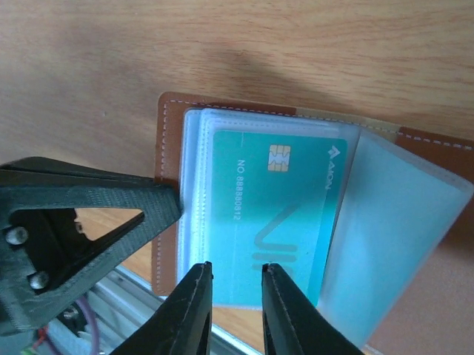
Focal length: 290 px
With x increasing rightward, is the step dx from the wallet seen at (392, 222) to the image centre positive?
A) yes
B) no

B)

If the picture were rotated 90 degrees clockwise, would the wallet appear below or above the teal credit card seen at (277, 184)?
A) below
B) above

A)

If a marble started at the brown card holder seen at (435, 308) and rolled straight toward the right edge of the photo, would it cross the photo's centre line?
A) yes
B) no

B)

